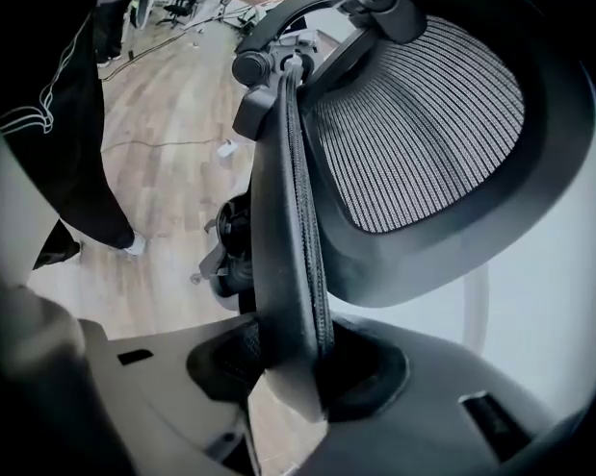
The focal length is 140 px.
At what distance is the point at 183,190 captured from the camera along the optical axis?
2.645 ft

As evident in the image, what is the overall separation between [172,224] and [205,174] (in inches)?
17.07

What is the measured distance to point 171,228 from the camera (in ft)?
2.457

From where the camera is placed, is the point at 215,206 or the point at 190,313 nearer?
the point at 190,313

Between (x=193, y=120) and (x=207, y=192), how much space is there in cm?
70.6

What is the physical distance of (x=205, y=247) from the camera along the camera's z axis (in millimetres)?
899

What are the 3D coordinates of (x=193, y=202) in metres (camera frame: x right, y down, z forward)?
(-0.714, -0.242, 0.854)

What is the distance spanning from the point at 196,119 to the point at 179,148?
37.3 cm

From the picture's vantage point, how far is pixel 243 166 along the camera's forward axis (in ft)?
3.819

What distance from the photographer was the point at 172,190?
75.2cm

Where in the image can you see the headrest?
(427, 125)

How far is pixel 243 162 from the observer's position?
117.2cm

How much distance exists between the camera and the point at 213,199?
95.8cm

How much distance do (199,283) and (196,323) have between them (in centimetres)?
25.7

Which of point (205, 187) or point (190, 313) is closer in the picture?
point (190, 313)

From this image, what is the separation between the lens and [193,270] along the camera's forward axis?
0.807 metres

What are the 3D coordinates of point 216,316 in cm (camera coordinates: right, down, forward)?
(-55.1, 53.0, 83.5)
